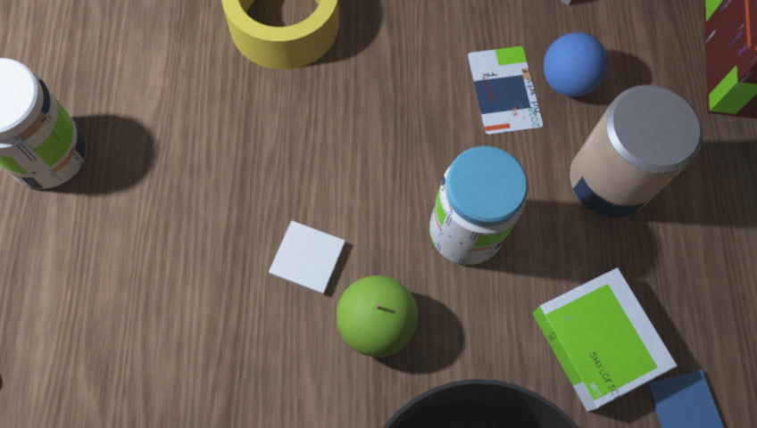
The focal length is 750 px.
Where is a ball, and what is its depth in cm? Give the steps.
Position in the image: (576, 64)
Edge pixels: (544, 64), (607, 64)
Span in the image = 607 − 544 = 63 px
Actual span ≈ 5.4 cm
Depth = focal length × actual span ÷ span in the image = 750 × 5.4 ÷ 63 = 64.3 cm
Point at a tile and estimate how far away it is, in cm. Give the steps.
Position in the image: (307, 258)
Edge pixels: (279, 247), (334, 268)
Span in the image = √((334 − 279)² + (268 − 247)²) = 59 px
Actual span ≈ 5.0 cm
Depth = focal length × actual span ÷ span in the image = 750 × 5.0 ÷ 59 = 63.6 cm
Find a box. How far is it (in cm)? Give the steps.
Position in the image: (603, 340)
Edge pixels: (576, 288), (632, 389)
Span in the image = √((632 − 576)² + (389 − 288)²) = 115 px
Actual span ≈ 8.8 cm
Depth = focal length × actual span ÷ span in the image = 750 × 8.8 ÷ 115 = 57.4 cm
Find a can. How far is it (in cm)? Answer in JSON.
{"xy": [636, 151], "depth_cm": 56.0}
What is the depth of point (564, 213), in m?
0.659
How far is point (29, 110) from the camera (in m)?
0.556
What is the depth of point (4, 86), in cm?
56.1
